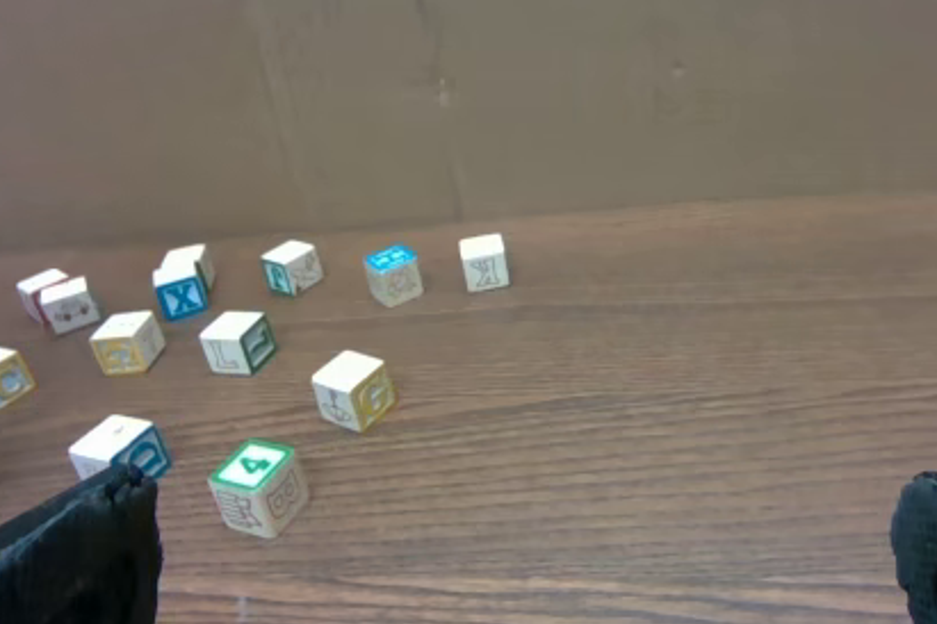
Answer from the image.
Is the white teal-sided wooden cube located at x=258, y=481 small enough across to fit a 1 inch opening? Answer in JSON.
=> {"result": false}
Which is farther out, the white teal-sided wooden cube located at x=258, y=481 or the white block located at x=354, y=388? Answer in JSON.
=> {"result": "white block"}
